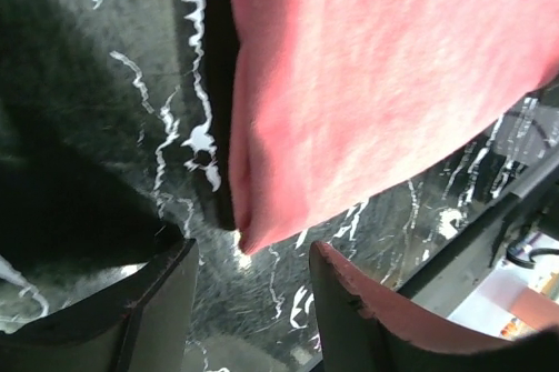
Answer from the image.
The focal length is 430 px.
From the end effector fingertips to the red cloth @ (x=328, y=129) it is 4.9 centimetres.
